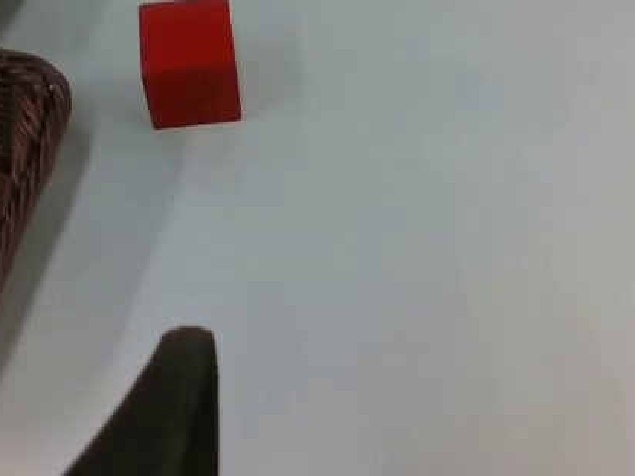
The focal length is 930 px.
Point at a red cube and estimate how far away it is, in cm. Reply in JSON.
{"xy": [190, 78], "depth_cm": 46.8}
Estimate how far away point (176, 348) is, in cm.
10.8
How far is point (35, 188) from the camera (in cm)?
40.5
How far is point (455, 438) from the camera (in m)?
0.386
